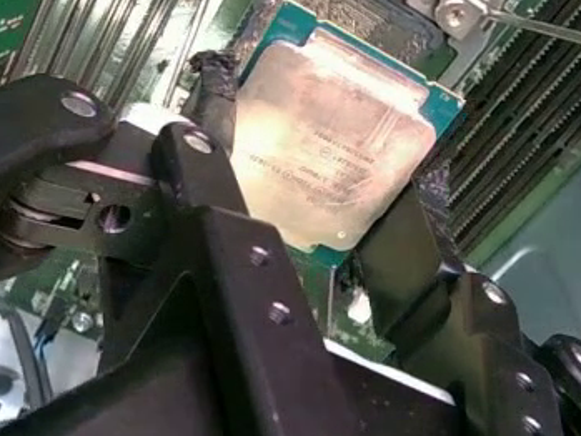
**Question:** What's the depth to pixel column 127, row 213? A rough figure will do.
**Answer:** ~10 centimeters

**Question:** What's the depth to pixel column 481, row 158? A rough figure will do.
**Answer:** ~21 centimeters

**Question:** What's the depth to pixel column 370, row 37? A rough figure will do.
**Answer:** ~19 centimeters

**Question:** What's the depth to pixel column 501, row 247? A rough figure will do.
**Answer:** ~23 centimeters

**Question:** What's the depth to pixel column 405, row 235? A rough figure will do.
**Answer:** ~14 centimeters

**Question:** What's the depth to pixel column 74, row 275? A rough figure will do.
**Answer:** ~24 centimeters

